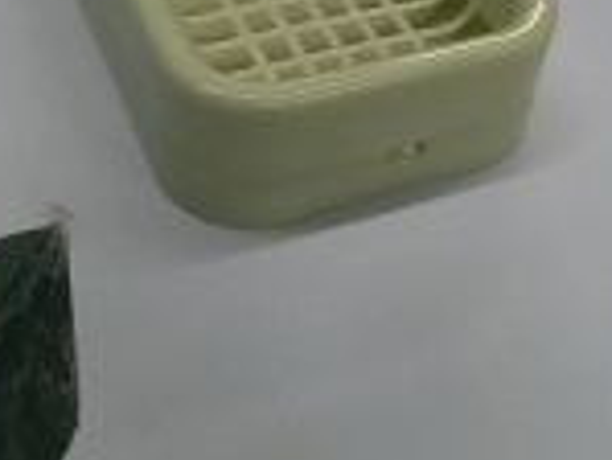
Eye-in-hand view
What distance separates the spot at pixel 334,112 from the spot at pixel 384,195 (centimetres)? 3
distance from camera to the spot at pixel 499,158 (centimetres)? 20
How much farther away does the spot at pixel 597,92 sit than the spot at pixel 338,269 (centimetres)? 4
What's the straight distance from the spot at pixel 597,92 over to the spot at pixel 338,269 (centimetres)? 9
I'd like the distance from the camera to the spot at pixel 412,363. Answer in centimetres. 16
